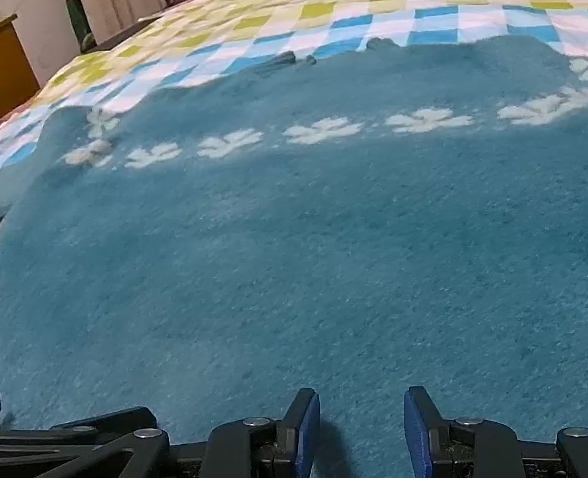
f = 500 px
Give me the depth of pixel (x=553, y=126).
1) 26.0cm
2) 42.1cm
=> 1) 26.0cm
Given 50cm, is pixel (x=530, y=161) nearer the camera than that?
1) No
2) Yes
=> 2) Yes
What's the depth of pixel (x=259, y=405) in this frame?
1) 7.9cm
2) 18.4cm
3) 12.1cm
=> 2) 18.4cm
